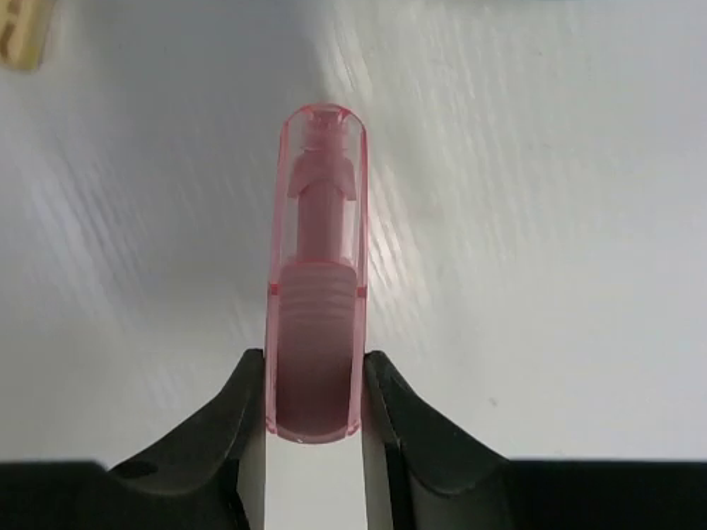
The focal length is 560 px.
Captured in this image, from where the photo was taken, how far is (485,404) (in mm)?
207

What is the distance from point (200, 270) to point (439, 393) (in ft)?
0.313

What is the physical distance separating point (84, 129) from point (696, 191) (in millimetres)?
192

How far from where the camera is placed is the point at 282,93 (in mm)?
158

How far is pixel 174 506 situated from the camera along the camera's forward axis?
4.5cm

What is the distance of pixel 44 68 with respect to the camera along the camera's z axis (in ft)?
0.480

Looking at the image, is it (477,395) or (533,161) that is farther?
(477,395)

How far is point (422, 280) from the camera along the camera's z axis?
0.606 ft

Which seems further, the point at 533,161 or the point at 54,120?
the point at 533,161

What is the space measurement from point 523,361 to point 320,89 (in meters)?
0.118

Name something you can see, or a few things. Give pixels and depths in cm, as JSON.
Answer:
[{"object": "translucent pink marker", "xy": [317, 259], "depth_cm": 13.2}]

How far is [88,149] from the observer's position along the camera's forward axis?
15.5 cm

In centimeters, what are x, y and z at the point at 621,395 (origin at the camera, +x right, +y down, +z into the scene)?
(10.2, 4.9, 21.3)

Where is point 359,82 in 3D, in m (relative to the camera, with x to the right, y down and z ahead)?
(0.002, -0.052, 0.160)

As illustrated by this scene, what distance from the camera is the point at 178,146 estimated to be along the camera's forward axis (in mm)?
159

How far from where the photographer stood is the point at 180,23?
0.485ft

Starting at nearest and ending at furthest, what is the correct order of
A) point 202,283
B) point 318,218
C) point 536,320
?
point 318,218
point 202,283
point 536,320

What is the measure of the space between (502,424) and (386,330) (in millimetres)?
63
